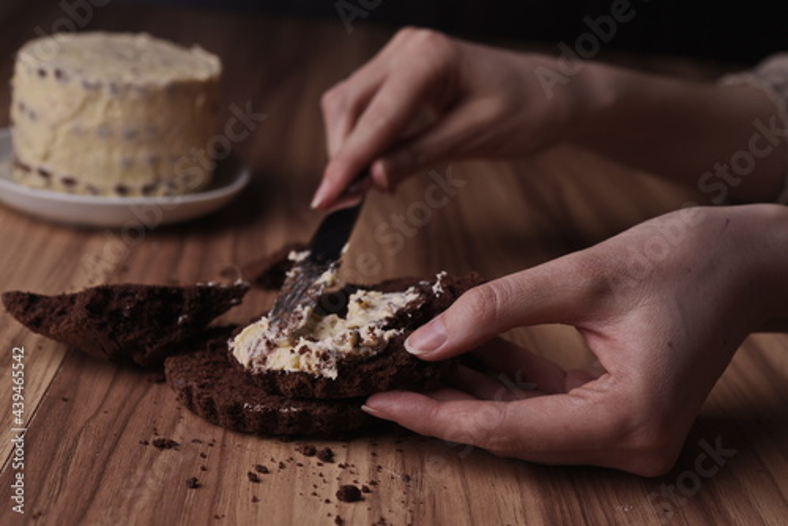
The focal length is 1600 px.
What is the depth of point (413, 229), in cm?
68.3
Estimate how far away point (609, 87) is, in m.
0.684
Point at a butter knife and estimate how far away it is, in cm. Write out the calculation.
Location: (319, 260)
Edge pixels: (278, 333), (367, 172)
Size in the image = sqrt((367 - 278)**2 + (333 - 172)**2) = 184 px
True size ~ 6.5 cm
Distance = focal length * true size / size in the image = 1600 * 6.5 / 184 = 56.5 cm
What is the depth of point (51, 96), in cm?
63.8
